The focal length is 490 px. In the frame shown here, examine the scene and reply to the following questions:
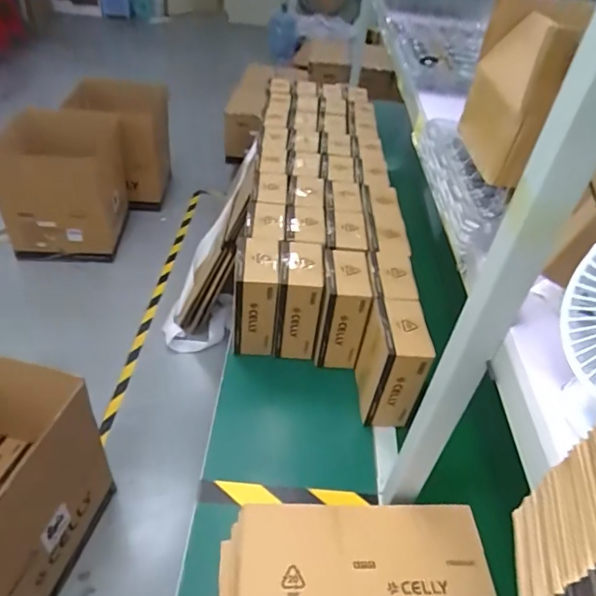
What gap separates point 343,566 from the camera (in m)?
0.655

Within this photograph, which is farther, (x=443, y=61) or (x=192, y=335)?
(x=192, y=335)

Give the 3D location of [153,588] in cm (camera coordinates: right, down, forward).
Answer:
(-42.3, 84.9, 143.1)

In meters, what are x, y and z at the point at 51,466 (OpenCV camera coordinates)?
(-0.610, 0.417, 1.214)

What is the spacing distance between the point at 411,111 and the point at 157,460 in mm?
1402

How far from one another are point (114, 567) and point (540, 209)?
1.556 meters

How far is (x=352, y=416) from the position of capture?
110.5 cm

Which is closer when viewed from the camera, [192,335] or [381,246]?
[381,246]

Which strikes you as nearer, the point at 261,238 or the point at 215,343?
the point at 261,238

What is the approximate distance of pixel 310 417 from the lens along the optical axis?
1145 millimetres

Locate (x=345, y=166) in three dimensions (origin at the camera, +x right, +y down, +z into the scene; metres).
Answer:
(0.132, -0.364, 1.354)

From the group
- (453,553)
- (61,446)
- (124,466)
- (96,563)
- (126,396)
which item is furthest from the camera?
(126,396)

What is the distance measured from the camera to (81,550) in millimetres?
1449

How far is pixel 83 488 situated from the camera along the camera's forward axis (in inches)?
54.83

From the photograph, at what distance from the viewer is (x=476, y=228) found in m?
0.592

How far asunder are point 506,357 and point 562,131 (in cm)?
23.9

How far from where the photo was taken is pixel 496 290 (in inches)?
18.58

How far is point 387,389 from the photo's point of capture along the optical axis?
2.865ft

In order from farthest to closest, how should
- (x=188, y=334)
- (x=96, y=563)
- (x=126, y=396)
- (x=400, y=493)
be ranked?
(x=188, y=334), (x=126, y=396), (x=96, y=563), (x=400, y=493)

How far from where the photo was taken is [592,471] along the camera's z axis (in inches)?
10.65

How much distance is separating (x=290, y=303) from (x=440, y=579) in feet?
1.717

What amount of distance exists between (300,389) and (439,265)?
427 mm

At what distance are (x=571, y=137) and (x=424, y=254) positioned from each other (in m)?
0.615
